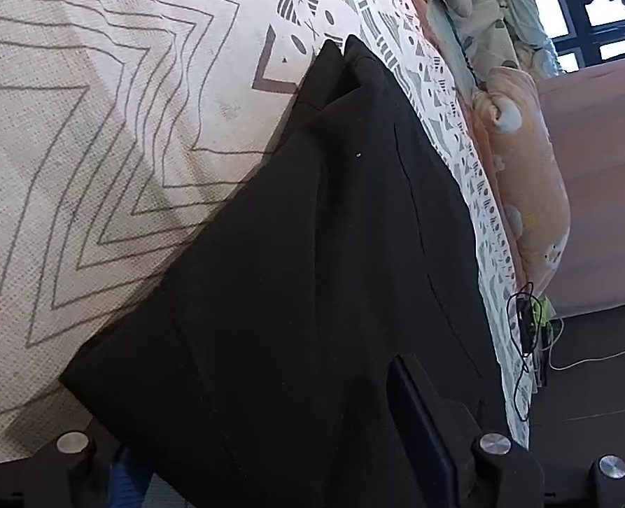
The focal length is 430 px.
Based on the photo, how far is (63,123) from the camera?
0.092 metres

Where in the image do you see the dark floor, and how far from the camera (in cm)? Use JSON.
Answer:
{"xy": [617, 405], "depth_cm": 151.9}

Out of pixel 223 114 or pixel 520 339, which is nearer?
pixel 223 114

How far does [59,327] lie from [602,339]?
7.677 feet

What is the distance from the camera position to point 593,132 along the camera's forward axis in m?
1.389

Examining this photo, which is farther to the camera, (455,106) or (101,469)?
(455,106)

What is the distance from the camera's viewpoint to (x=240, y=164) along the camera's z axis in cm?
15.7

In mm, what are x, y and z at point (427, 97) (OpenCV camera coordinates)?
(172, -228, 594)

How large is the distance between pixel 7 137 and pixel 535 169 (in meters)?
1.182

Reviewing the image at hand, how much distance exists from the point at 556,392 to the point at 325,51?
80.24 inches

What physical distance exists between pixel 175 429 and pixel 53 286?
0.042 metres

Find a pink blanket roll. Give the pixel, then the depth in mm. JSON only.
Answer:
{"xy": [526, 166], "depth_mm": 1024}

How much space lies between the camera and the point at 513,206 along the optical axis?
1070mm

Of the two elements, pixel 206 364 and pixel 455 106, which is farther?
pixel 455 106

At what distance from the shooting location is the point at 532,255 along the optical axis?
44.79 inches

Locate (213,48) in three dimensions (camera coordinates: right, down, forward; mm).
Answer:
(-38, -82, 155)

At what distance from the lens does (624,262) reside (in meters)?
1.691

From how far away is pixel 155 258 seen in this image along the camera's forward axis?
4.49 inches

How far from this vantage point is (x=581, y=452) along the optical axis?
1466mm
